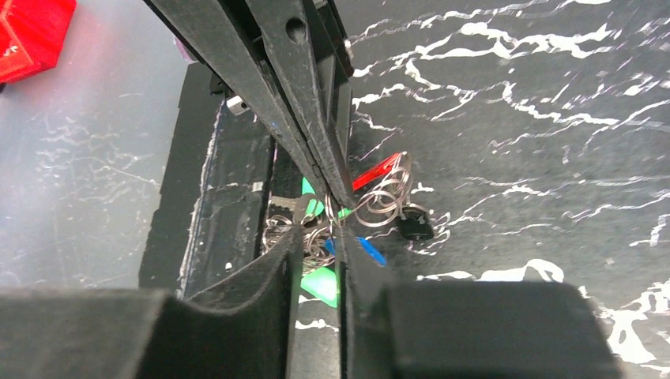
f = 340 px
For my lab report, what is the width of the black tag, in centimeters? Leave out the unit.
2.2
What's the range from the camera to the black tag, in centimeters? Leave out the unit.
24.6
